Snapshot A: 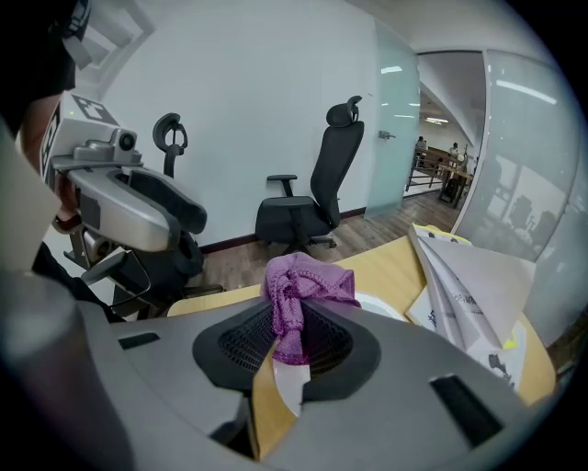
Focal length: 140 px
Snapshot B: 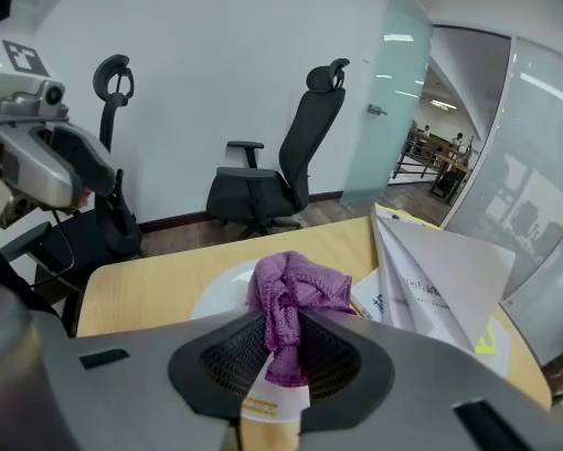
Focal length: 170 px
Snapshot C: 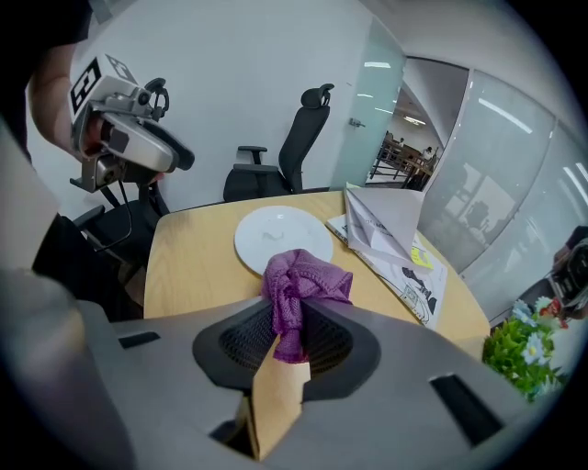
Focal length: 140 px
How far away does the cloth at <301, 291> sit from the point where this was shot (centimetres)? 10.0 cm or so.
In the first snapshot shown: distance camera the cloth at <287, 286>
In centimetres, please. The cloth at <287, 286> sits about 10.0 cm away.
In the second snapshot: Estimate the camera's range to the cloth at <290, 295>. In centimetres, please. Roughly 9.9 cm.
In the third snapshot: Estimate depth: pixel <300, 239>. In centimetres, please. It's about 22.6 cm away.
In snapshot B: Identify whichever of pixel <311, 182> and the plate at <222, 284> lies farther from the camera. Pixel <311, 182>, it's more distant.
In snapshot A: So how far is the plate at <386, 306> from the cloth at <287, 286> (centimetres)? Best guess: 13.6 cm.
